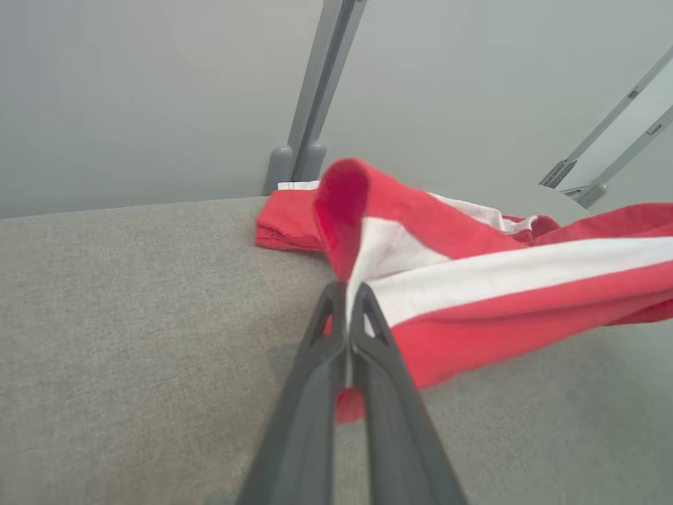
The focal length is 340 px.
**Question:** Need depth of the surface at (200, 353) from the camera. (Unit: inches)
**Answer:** 7.7

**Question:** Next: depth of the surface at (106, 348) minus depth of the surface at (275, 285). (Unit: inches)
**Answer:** -2.6

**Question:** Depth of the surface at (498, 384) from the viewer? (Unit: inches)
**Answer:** 10.1

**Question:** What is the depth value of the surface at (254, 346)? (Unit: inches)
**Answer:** 8.2

